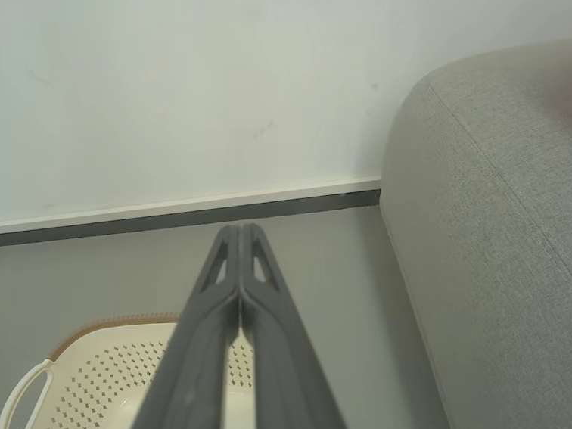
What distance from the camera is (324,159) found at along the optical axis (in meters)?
0.723

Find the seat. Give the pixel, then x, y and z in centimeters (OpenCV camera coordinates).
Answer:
(526, 266), at (17.7, 3.9, 28.4)

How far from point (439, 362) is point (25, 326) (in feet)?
2.346

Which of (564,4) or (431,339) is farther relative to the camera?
(564,4)

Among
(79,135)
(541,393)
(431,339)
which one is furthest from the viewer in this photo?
(79,135)

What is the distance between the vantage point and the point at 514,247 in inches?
11.79

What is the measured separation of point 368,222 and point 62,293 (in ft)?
2.096

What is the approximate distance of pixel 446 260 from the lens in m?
0.376

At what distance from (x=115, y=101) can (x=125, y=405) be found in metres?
0.504

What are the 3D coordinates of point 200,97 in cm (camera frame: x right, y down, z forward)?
(-14.8, -20.3, 63.4)

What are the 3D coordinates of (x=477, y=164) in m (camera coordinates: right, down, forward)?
(0.179, -0.047, 0.364)

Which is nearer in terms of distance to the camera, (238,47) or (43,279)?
(238,47)

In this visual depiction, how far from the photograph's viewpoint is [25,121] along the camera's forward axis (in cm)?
64.3

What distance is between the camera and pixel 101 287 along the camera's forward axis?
70.9 cm

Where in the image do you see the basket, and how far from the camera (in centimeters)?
[102, 371], 49.7 centimeters

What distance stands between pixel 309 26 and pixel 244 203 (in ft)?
1.144

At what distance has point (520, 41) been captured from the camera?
0.600m

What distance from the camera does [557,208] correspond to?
11.39 inches

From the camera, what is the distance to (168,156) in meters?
0.704
